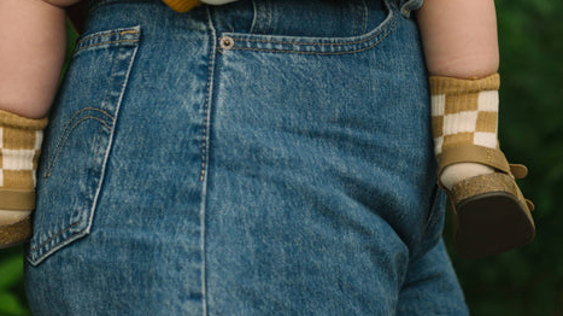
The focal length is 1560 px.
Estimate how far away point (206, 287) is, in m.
1.165
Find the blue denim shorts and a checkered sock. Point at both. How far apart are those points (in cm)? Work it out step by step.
Blue denim shorts: at (242, 206), depth ~ 118.5 cm
Checkered sock: at (5, 154), depth ~ 132.3 cm
Gap in the image plane ~ 20.2 cm
Depth gap = 132.3 - 118.5 = 13.8 cm
Total distance = sqrt(gap in the image plane**2 + depth gap**2) = sqrt(20.2**2 + 13.8**2) = 24.5 cm
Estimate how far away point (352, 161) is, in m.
1.232
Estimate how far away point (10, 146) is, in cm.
132.3
